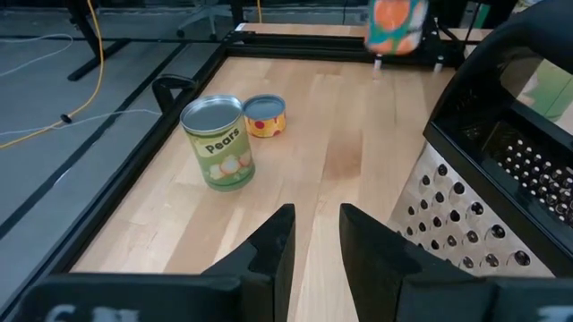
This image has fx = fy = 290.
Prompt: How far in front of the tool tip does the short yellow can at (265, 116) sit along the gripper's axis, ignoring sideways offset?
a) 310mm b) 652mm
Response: a

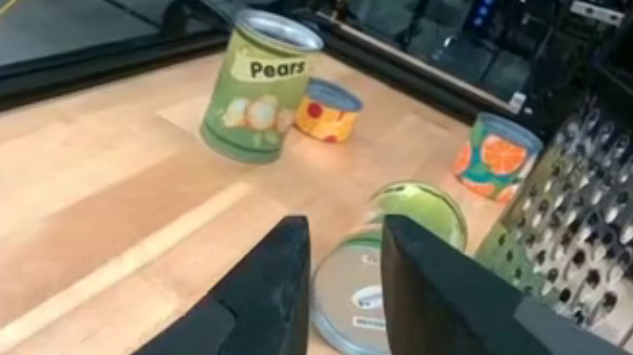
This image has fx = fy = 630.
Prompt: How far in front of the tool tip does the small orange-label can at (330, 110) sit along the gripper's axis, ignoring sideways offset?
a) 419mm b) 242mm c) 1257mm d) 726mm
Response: a

